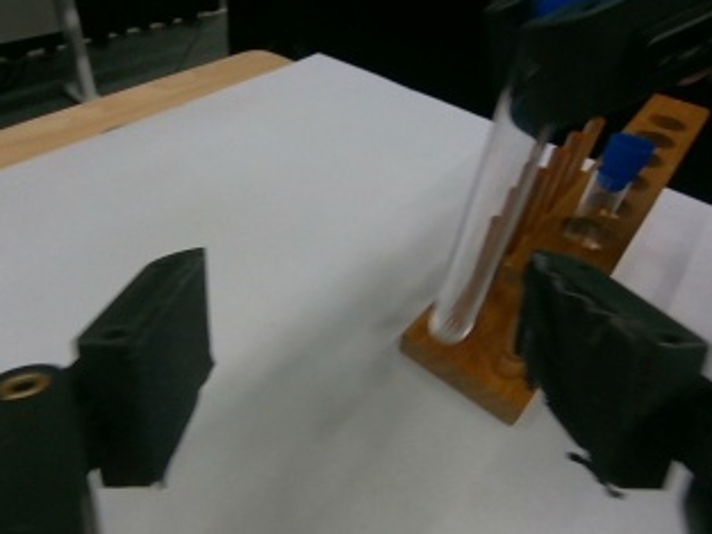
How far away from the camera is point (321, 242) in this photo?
1.075ft

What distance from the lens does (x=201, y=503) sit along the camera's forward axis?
0.197m

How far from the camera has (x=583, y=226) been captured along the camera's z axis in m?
0.225

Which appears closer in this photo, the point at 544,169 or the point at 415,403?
the point at 415,403

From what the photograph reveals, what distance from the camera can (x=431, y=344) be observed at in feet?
0.847

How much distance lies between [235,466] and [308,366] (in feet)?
0.204

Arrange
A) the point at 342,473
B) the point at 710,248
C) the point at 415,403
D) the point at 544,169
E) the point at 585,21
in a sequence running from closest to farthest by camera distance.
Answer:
the point at 585,21 < the point at 342,473 < the point at 415,403 < the point at 544,169 < the point at 710,248

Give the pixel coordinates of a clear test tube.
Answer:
[485,237]

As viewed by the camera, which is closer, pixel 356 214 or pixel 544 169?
pixel 544 169

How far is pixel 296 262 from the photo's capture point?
1.017 ft

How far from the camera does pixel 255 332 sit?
0.871 feet

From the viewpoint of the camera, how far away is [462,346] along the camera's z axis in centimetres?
25.8

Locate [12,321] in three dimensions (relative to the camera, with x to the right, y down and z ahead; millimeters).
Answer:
(-183, 29, 248)

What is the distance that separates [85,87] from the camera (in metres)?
1.588

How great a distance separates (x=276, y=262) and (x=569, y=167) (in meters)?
0.191

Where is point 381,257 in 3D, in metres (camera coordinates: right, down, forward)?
(0.015, -0.006, 0.324)

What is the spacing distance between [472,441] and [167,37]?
7.924 ft

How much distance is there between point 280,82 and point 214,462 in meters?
0.400
